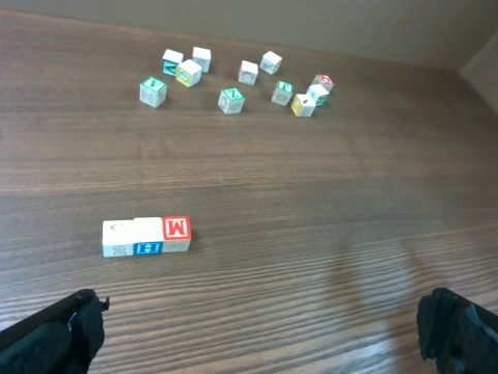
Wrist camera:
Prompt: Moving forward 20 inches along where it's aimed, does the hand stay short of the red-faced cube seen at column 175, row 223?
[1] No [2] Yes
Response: [1] No

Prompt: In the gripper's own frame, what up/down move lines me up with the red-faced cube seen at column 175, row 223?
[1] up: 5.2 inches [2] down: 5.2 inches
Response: [2] down: 5.2 inches

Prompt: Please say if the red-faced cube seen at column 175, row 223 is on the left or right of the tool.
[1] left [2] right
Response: [1] left

